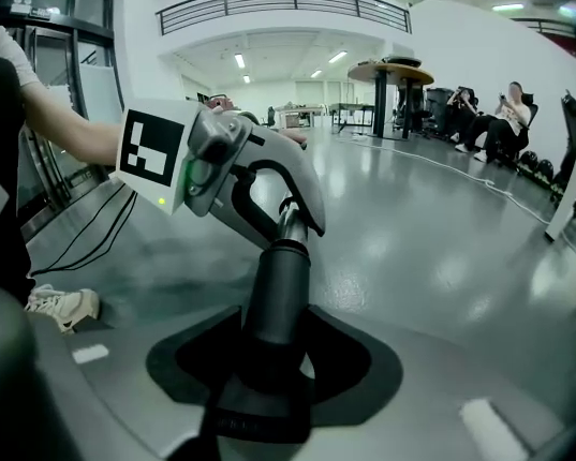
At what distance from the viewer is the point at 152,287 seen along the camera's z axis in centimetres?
21.9

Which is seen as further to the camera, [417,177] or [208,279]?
[417,177]

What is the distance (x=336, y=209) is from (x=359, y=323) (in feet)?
0.886

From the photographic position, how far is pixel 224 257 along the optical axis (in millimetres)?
275

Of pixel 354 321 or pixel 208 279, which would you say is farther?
pixel 208 279

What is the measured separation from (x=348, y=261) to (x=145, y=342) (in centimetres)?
32.8

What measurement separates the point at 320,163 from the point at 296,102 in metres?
8.219

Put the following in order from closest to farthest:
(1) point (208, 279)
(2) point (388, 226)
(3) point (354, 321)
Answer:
(3) point (354, 321) → (1) point (208, 279) → (2) point (388, 226)

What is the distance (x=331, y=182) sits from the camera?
0.522 m

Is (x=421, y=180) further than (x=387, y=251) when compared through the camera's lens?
Yes

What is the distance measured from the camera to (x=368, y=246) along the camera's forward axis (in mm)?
283

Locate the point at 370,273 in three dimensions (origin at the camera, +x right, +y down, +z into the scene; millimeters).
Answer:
(129, 67, 235)

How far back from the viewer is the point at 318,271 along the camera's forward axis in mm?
248

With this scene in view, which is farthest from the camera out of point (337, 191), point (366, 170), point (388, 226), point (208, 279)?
point (366, 170)

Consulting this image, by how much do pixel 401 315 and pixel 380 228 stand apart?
0.187 m

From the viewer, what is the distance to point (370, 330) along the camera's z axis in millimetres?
166

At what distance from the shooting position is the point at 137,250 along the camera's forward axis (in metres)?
0.294

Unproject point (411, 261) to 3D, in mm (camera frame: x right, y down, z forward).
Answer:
(213, 53, 244)

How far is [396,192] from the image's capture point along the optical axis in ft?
1.466

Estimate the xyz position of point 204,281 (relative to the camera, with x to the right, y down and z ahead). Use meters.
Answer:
(-0.134, 0.083, 0.235)

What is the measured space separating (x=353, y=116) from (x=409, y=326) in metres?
5.160

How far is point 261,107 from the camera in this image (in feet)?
21.326

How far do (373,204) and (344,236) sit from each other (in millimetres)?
164
